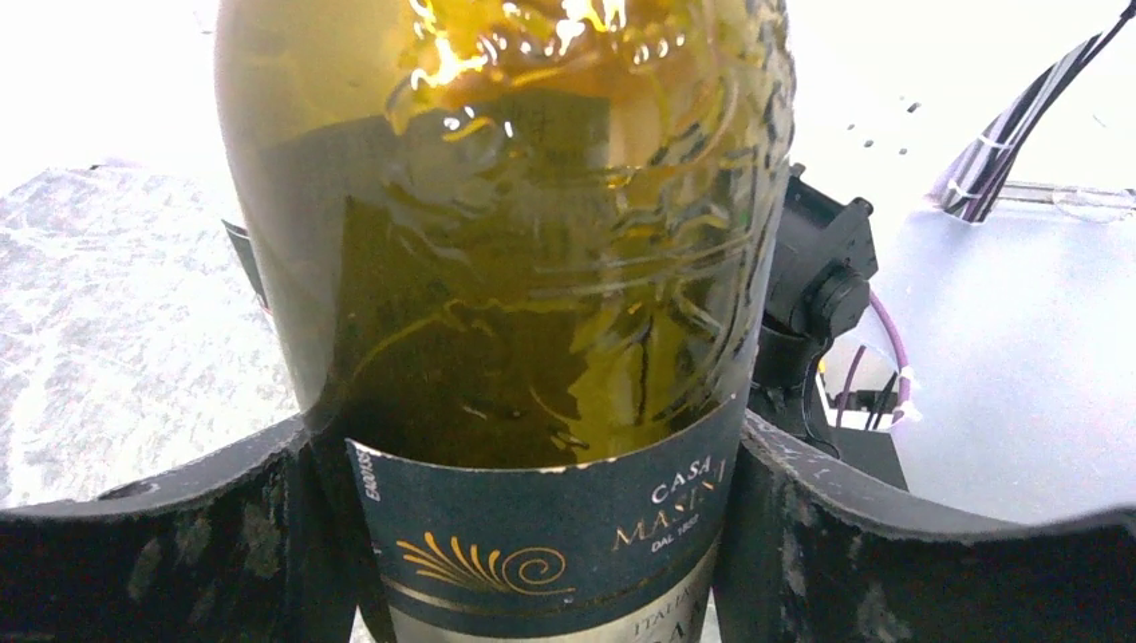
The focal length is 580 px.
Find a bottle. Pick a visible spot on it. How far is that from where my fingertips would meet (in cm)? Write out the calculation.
Where the fingertips would meet: pixel (542, 393), depth ≈ 14.9 cm
Bottle: pixel (511, 166), depth ≈ 5.7 cm
Ahead = object depth − fingertip depth = 5.7 − 14.9 = -9.2 cm
Right of the fingertips ≈ 0.1 cm
Down from the fingertips ≈ -3.3 cm
Total distance = √(ahead² + right² + down²) = √((-9.2)² + 0.1² + (-3.3)²) = 9.8 cm
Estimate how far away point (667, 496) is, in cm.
7.9
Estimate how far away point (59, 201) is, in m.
0.59
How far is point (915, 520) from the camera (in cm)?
6.6
